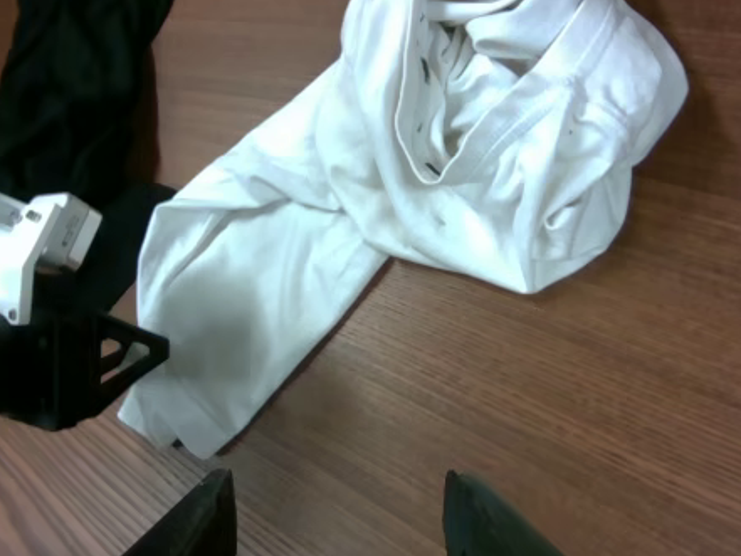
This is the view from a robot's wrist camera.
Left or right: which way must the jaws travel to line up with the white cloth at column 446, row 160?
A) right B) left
A

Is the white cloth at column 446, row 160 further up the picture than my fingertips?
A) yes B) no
A

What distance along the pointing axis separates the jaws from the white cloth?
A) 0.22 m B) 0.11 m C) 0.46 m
A

